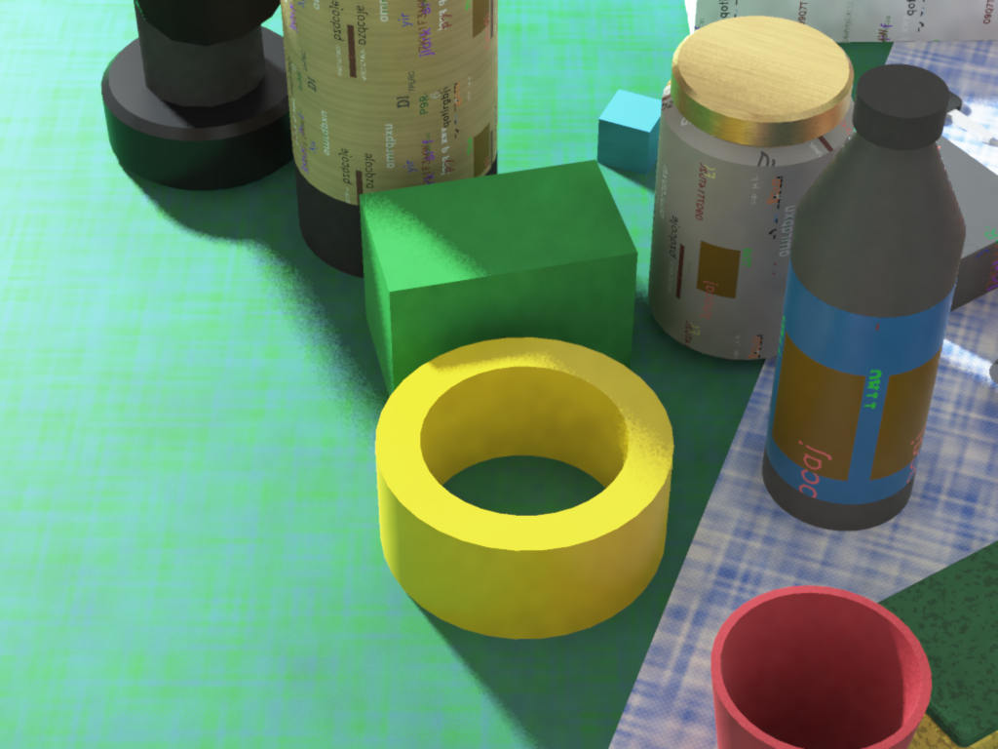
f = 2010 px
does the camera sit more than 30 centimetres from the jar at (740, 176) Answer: yes
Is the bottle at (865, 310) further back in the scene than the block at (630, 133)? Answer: no
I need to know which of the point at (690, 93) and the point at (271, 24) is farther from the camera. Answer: Between the point at (690, 93) and the point at (271, 24), the greater distance from the camera belongs to the point at (271, 24).
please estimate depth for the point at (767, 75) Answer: The distance from the camera to the point at (767, 75) comes out to 75.9 centimetres.
